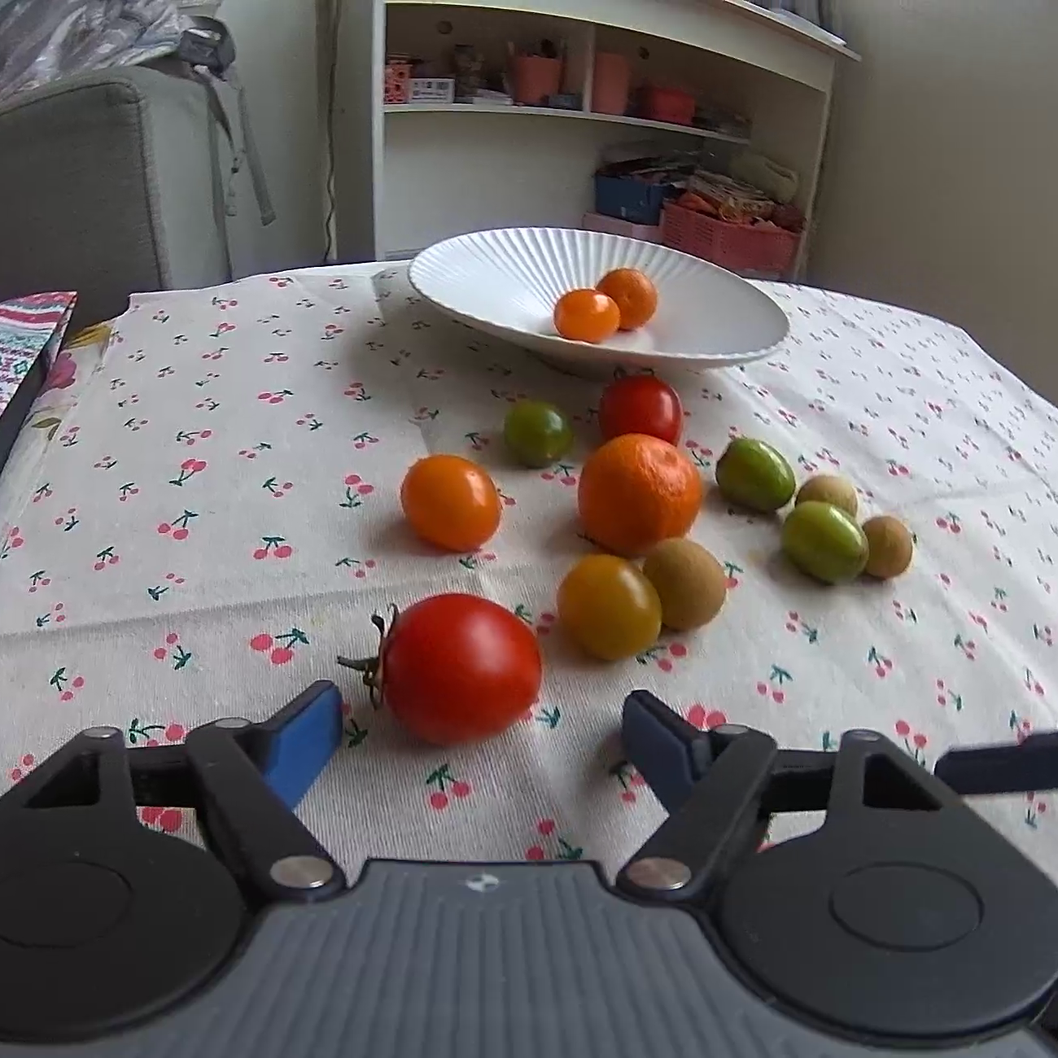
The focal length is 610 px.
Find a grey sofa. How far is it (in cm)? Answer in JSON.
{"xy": [78, 163], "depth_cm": 27.3}
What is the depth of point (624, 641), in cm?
16.4
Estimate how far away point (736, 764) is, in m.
0.09
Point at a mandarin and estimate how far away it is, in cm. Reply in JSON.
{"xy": [640, 493], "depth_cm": 18.7}
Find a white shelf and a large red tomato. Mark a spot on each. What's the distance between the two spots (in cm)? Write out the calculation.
White shelf: at (583, 107), depth ~ 96.4 cm
Large red tomato: at (461, 668), depth ~ 13.6 cm
Difference in the image plane ~ 95.5 cm
Depth difference = 96.4 - 13.6 = 82.8 cm
Straight-line distance = sqrt(difference in the image plane**2 + depth difference**2) = sqrt(95.5**2 + 82.8**2) = 126.4 cm
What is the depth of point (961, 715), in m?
0.16
